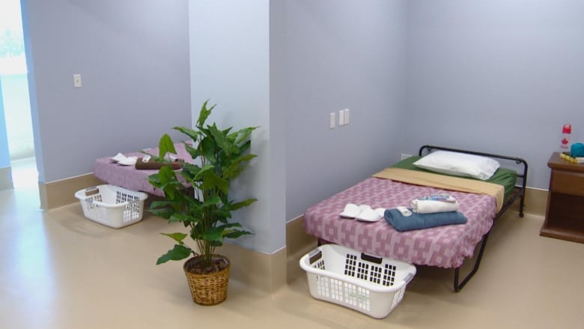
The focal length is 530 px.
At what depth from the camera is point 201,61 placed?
10.8ft

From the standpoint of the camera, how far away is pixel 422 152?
5.10 m

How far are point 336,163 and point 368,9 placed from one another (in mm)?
1289

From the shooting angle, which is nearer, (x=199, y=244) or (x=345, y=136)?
(x=199, y=244)

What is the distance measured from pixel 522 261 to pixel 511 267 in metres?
0.17

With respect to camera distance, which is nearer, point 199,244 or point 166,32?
point 199,244

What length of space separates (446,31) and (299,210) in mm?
2267

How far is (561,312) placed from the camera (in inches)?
120

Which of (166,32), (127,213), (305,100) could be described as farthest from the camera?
(166,32)

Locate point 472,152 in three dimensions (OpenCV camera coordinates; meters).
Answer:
(1.63, -0.11, 4.81)

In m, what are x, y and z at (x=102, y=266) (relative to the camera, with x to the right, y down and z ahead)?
(-1.30, 0.70, 3.65)

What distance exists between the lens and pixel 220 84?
3227 millimetres

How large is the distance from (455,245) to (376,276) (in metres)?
0.53

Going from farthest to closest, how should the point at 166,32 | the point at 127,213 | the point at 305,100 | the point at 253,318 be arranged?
the point at 166,32 → the point at 127,213 → the point at 305,100 → the point at 253,318

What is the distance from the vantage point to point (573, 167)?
3.93 metres

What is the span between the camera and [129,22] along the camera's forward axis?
5117 millimetres

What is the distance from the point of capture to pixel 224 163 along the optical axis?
3055 mm

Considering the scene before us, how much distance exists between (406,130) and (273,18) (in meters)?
2.58

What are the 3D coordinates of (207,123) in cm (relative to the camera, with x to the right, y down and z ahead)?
(-53, -26, 334)

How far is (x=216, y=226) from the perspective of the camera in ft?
11.0

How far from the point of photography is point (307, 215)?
350 centimetres

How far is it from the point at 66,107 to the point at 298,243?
2499 mm

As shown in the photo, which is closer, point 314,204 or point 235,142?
point 235,142
